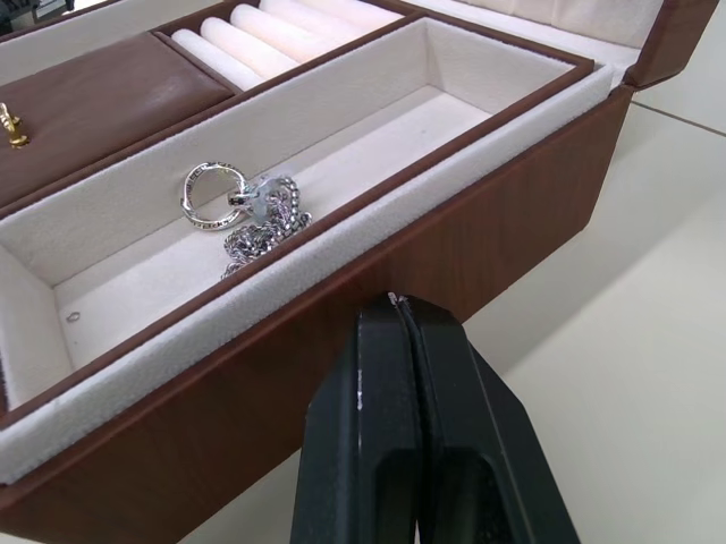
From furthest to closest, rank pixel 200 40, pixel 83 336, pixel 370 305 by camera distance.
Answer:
pixel 200 40 → pixel 83 336 → pixel 370 305

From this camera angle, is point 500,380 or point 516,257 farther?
point 516,257

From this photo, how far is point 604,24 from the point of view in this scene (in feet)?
0.422

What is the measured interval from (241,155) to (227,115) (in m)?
0.014

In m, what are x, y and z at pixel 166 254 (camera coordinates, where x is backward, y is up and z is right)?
(-0.135, 0.005, -0.060)

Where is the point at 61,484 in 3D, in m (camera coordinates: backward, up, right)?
(-0.074, -0.036, -0.051)

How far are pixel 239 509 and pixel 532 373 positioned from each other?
0.084 metres

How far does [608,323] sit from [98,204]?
0.153 metres

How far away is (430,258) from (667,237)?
9.8cm

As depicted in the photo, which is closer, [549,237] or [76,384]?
[76,384]

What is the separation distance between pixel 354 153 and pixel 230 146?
0.041m

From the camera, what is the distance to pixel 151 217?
0.136 metres

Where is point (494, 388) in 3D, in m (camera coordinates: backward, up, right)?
(-0.066, -0.018, 0.020)

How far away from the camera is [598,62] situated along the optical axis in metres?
0.114

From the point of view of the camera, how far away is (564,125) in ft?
0.353

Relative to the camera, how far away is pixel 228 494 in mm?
105

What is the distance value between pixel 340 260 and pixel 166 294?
0.215 feet

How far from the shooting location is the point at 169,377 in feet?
0.256

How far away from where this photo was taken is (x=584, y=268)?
14.2 cm

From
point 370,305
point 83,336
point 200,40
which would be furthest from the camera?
point 200,40

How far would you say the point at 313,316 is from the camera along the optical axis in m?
0.087

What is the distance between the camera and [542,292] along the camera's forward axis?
5.42 inches

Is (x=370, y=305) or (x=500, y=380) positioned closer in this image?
(x=500, y=380)
